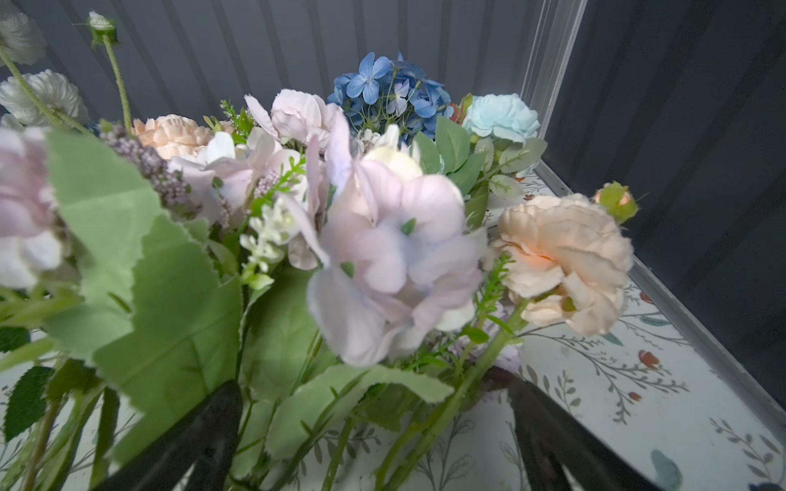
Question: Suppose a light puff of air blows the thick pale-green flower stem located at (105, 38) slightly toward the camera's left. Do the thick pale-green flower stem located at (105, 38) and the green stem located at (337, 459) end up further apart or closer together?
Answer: further apart

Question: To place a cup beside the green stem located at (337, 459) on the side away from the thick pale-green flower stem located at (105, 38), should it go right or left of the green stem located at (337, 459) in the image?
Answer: right

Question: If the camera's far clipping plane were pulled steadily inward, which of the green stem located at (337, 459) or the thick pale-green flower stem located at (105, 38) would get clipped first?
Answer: the thick pale-green flower stem

